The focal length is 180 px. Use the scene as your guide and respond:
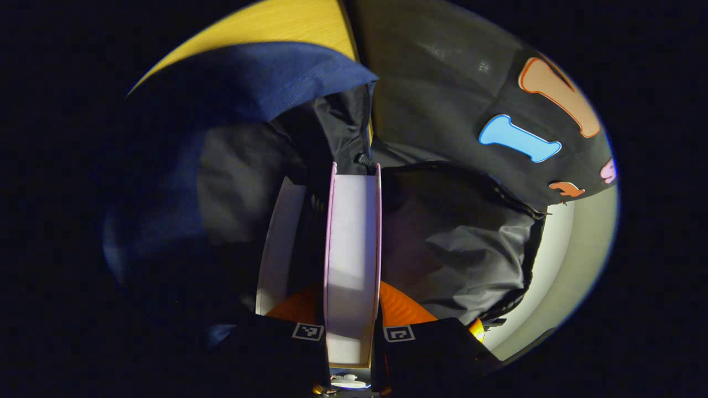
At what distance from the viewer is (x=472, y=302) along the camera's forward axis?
0.113 metres

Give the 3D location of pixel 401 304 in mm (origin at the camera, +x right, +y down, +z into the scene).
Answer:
(29, 70, 86)

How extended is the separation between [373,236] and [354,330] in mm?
65

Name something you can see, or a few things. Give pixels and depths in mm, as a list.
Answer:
- book (353, 265): 91 mm

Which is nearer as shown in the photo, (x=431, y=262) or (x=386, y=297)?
(x=386, y=297)

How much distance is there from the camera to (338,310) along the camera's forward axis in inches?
3.18

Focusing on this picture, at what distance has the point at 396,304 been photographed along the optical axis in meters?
0.086

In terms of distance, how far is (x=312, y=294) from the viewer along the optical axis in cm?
9.9

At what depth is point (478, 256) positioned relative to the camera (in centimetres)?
13.3

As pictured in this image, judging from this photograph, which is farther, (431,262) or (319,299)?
(431,262)

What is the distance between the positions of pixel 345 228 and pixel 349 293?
0.138ft

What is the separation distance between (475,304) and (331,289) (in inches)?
5.79

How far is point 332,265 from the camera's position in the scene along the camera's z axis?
0.092 meters

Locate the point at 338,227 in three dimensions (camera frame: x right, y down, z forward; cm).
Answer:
(-0.9, 1.7, 10.0)

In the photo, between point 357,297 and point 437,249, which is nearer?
point 357,297

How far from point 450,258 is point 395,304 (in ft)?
0.270

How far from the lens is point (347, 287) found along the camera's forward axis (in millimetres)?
86

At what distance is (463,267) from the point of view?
130mm
